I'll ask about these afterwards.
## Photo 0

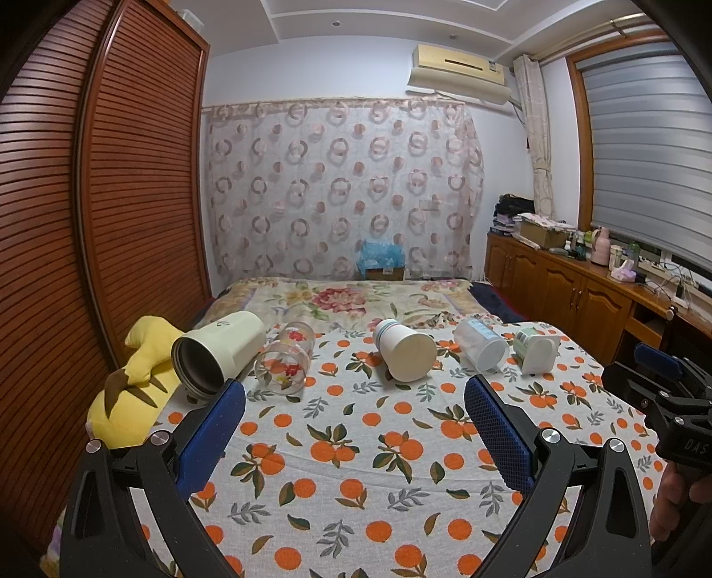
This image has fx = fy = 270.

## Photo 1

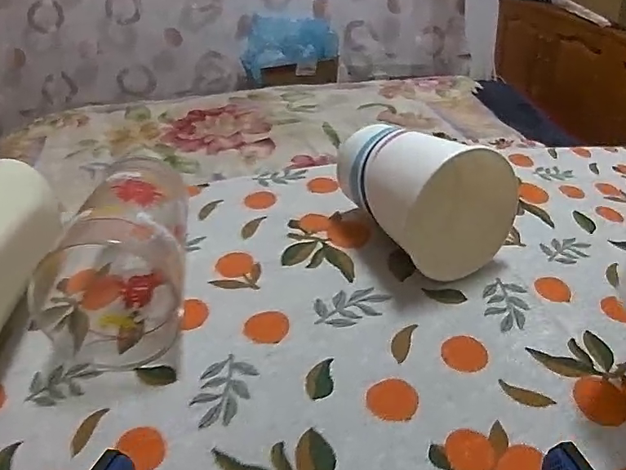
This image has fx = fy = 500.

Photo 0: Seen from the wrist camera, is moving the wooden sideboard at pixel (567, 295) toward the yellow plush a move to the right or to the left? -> left
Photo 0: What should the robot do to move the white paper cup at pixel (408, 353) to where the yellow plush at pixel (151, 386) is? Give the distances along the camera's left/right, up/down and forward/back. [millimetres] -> left by 486, down by 107, forward by 93
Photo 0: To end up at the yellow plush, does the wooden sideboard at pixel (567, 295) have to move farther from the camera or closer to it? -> closer
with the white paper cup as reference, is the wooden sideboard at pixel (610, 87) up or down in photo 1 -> up
